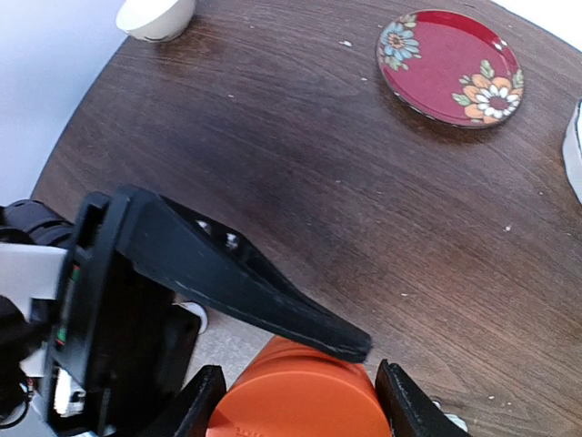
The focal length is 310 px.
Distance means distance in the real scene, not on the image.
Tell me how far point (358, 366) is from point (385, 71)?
0.265 meters

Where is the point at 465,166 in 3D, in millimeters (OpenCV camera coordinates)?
(154, -46, 249)

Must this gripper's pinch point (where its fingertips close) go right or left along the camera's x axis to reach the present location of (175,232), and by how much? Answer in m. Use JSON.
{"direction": "left", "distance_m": 0.035}

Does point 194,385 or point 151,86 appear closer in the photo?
point 194,385

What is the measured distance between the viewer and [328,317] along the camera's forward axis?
8.3 centimetres

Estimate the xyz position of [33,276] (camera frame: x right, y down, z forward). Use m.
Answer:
(-0.090, 0.020, 0.078)

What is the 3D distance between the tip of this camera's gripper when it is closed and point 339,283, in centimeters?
16.4

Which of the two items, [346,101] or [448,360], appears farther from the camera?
[346,101]

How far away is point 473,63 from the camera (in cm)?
25.9

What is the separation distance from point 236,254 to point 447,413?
249mm

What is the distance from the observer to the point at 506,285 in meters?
0.219

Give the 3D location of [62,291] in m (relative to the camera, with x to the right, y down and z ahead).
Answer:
(-0.078, 0.025, 0.081)

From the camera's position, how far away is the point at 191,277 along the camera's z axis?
0.079 m

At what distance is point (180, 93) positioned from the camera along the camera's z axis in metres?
0.336

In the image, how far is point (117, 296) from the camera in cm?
8.3

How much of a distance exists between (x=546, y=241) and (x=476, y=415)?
169 mm

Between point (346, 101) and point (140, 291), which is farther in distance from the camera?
point (346, 101)

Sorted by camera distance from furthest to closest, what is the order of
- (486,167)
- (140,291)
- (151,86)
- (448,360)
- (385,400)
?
(151,86)
(486,167)
(448,360)
(140,291)
(385,400)

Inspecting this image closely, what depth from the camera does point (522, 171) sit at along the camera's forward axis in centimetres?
23.5

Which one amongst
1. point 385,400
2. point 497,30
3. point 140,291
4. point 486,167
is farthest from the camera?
point 497,30

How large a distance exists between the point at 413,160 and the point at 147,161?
283 mm

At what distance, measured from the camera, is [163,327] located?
115 millimetres

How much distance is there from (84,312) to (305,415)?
0.235 feet

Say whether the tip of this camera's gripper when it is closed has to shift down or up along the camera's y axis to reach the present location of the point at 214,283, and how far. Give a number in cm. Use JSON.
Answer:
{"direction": "up", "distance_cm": 3.7}

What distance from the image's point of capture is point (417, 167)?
0.259 metres

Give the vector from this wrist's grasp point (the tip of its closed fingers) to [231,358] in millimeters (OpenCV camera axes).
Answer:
(-60, 74, 165)

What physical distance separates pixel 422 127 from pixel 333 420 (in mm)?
265
